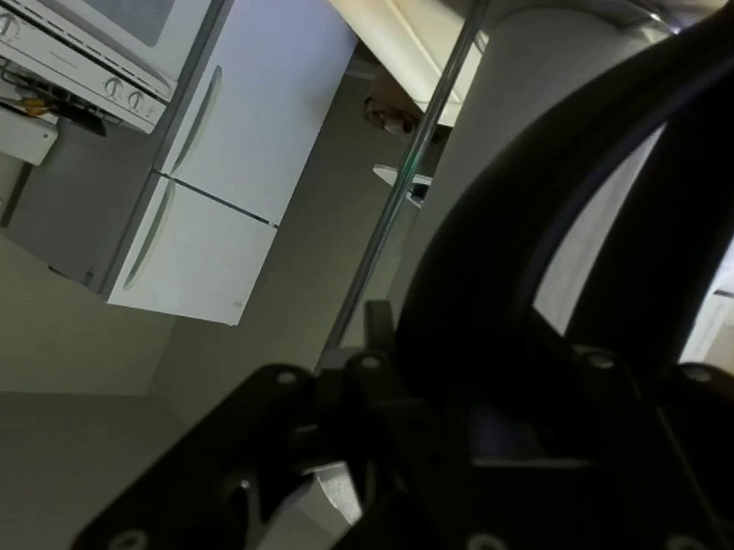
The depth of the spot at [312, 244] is 2.6 metres.
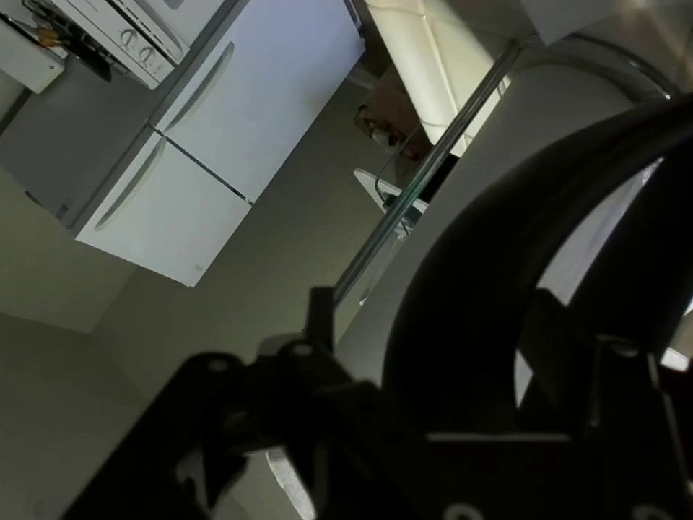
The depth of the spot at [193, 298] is 2.7 metres.
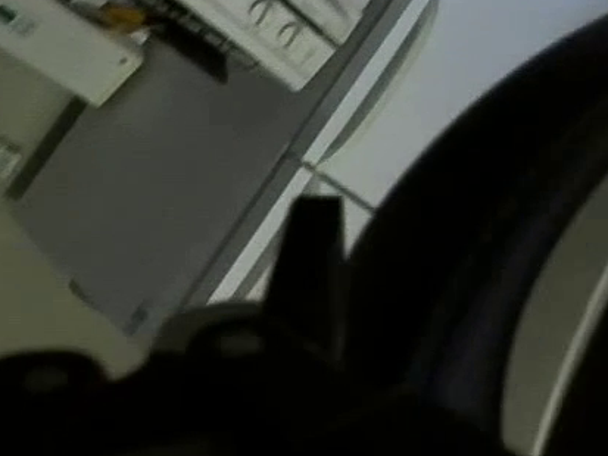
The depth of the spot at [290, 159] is 2.1 metres.
